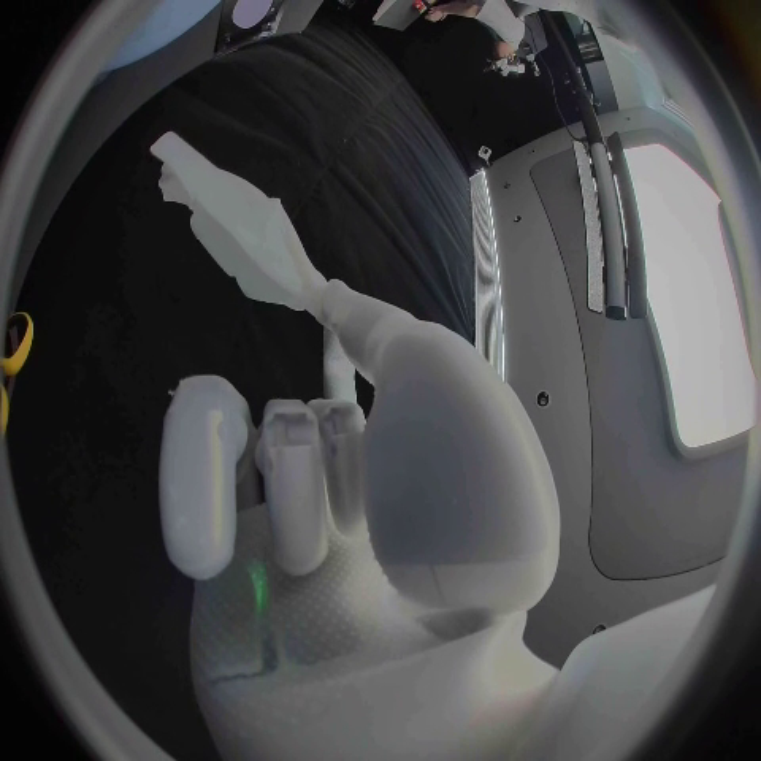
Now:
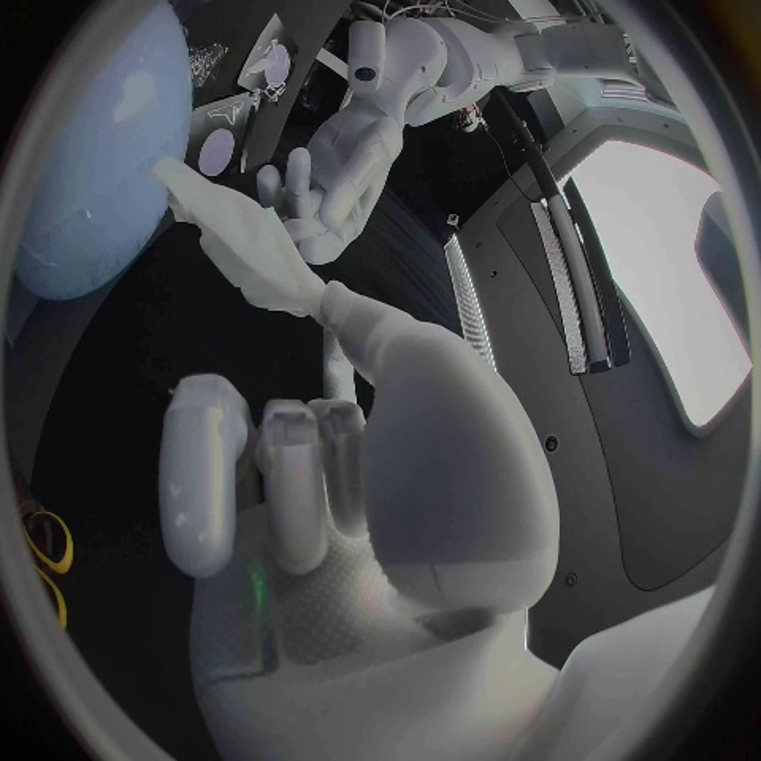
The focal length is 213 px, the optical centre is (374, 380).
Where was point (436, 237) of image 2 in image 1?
[464, 165]
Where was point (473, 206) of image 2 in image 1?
[508, 146]
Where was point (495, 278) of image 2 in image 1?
[518, 223]
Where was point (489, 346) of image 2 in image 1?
[499, 287]
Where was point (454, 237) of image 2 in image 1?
[482, 171]
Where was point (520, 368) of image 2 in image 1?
[527, 318]
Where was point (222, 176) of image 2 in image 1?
[253, 31]
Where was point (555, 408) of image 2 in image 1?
[554, 367]
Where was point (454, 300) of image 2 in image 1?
[471, 232]
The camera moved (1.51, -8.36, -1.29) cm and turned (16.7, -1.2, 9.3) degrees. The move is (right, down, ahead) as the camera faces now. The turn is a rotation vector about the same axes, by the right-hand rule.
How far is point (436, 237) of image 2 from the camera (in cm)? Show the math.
In image 1: (464, 165)
Lens distortion: too large to triangulate
Depth: about 252.0 cm
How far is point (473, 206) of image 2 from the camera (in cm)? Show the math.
In image 1: (508, 146)
Lens distortion: too large to triangulate
Depth: about 217.7 cm
